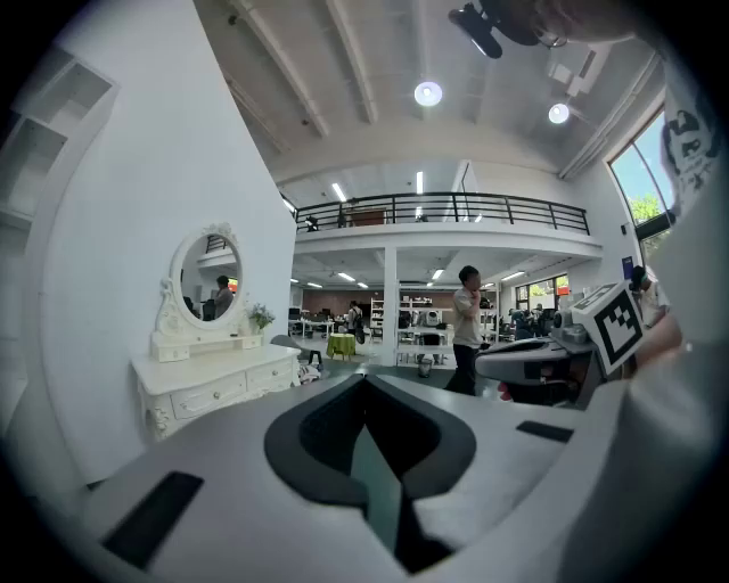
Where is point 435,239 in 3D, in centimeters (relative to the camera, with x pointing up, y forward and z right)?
(93.6, 299.1, 138.2)

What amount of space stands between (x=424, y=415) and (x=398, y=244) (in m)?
3.382

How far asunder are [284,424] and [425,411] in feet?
0.189

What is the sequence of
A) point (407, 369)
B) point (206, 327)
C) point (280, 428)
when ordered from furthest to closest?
point (407, 369)
point (206, 327)
point (280, 428)

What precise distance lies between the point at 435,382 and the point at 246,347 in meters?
2.450

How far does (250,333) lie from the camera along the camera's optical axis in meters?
1.456

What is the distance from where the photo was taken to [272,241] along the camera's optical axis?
1.856 m

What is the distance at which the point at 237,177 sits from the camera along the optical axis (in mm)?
1282

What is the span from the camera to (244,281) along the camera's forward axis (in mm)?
1459

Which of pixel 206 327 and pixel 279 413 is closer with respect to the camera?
pixel 279 413

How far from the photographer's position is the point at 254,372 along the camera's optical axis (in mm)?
1001

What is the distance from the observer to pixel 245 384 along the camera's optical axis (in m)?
0.910

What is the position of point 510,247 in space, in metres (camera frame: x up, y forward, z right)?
(0.759, 2.475, 2.682)

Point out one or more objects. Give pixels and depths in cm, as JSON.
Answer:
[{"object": "dressing table", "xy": [213, 386], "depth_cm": 70.9}]

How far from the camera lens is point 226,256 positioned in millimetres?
1295

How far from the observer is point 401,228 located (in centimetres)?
315.4

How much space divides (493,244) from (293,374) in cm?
356.4

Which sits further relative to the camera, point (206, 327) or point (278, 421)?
point (206, 327)
